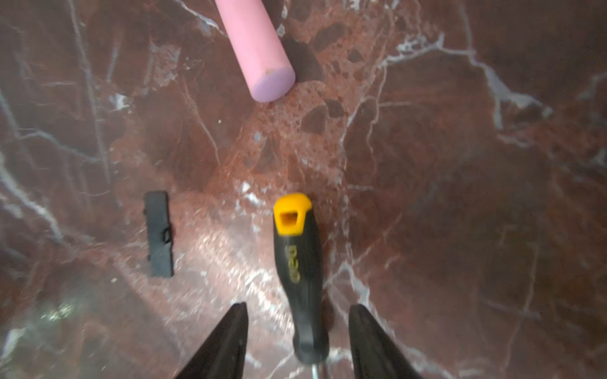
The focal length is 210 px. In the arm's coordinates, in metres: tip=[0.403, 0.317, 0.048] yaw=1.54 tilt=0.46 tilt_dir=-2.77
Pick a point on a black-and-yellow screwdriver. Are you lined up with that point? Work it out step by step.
Black-and-yellow screwdriver: at (297, 256)
Spot straight below the gripper: (303, 295)
Offset right in the picture ≈ -0.003 m
Offset up in the picture ≈ 0.020 m
Picture right, in the arm's axes = (cos(yaw), sin(yaw)) = (cos(1.54), sin(1.54)) = (0.031, 1.000)
Picture up, in the arm's axes = (-sin(yaw), cos(yaw)) = (-1.000, 0.031)
Move = offset right × picture right + offset up × picture up = -0.003 × (0.031, 1.000) + 0.020 × (-1.000, 0.031) = (-0.020, -0.002) m
New position = tip + move = (0.403, 0.317) + (-0.020, -0.002) = (0.383, 0.315) m
Distance to move = √((-0.020)² + (-0.002)²) = 0.02010 m
Lined up (within 0.02 m)? 0.02010 ≥ 0.02, so no
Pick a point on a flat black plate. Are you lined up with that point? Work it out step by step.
Flat black plate: at (158, 235)
Spot straight below the gripper: (303, 295)
Offset right in the picture ≈ -0.108 m
Offset up in the picture ≈ 0.018 m
Picture right, in the arm's axes = (cos(yaw), sin(yaw)) = (cos(1.54), sin(1.54)) = (0.031, 1.000)
Picture up, in the arm's axes = (-sin(yaw), cos(yaw)) = (-1.000, 0.031)
Move = offset right × picture right + offset up × picture up = -0.108 × (0.031, 1.000) + 0.018 × (-1.000, 0.031) = (-0.021, -0.107) m
New position = tip + move = (0.403, 0.317) + (-0.021, -0.107) = (0.382, 0.210) m
Distance to move = √((-0.021)² + (-0.107)²) = 0.109 m
Lined up (within 0.02 m)? 0.109 ≥ 0.02, so no
